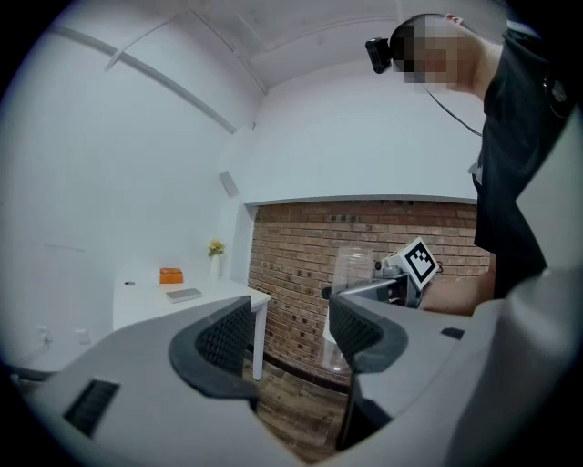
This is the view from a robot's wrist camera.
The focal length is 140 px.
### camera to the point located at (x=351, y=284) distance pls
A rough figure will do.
20cm

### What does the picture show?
It shows a gripper's view of a room with a white table, a brick wall and a person standing on the right.

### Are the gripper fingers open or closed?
The gripper fingers are open, with a gap between them.

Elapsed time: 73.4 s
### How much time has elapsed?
The elapsed time is 73.4 s.

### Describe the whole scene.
A room with white walls and a brick section is seen between two dark, ridged gripper fingers. A white table on the left holds an orange object, a flat grey item and yellow flowers in a white vase. On the right, a person in a dark shirt with a head-mounted device leans in near a device bearing a black-and-white square marker.

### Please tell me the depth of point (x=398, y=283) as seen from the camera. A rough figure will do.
17cm

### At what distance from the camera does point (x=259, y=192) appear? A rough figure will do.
108cm

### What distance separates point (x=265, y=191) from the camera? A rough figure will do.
105cm

